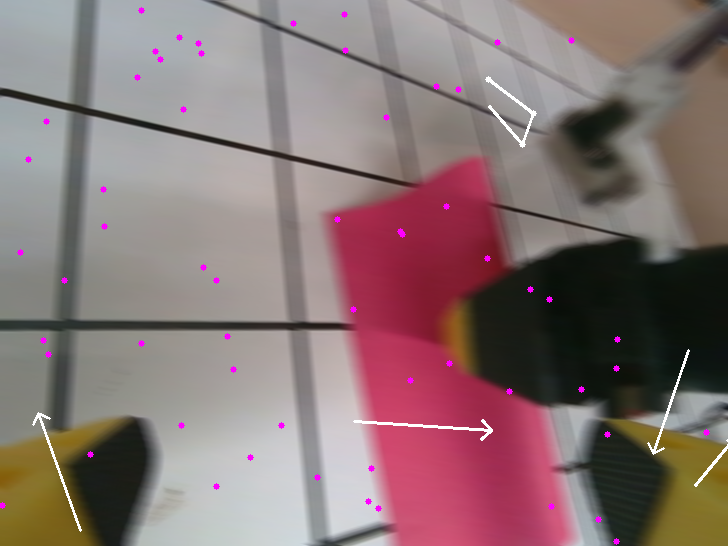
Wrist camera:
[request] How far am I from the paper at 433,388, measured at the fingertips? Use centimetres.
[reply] About 14 centimeters.
